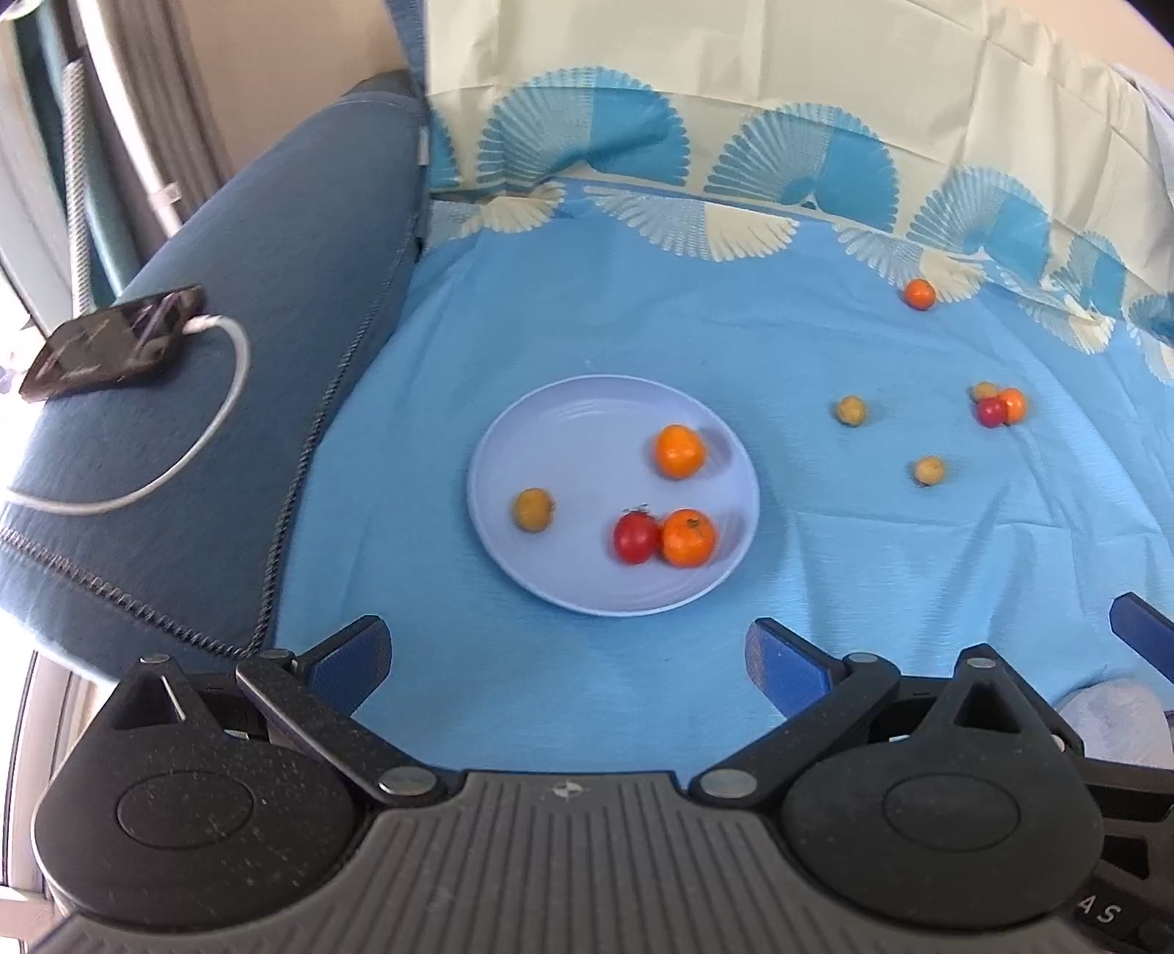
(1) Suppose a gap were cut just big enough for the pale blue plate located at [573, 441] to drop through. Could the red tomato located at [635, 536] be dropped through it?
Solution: yes
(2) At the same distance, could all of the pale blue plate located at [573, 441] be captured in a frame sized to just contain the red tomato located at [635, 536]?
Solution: no
